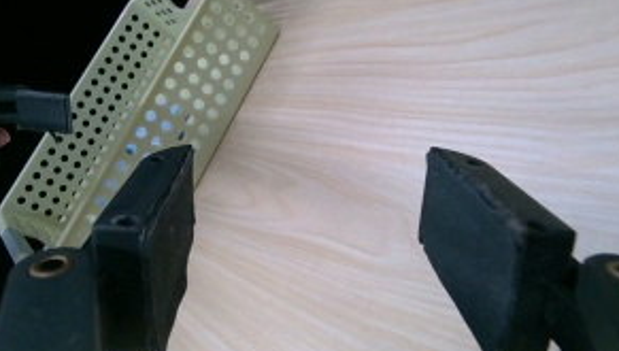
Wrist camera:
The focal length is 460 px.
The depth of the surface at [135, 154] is 34.2 cm.
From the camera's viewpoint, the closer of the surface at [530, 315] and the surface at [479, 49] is the surface at [530, 315].
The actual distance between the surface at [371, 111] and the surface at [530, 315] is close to 23.7 cm.
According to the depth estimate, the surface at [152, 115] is 35.0 cm from the camera.
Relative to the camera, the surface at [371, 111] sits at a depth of 30.1 cm.
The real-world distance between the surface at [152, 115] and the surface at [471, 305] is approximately 31.4 cm.
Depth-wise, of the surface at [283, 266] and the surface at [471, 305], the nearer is the surface at [471, 305].
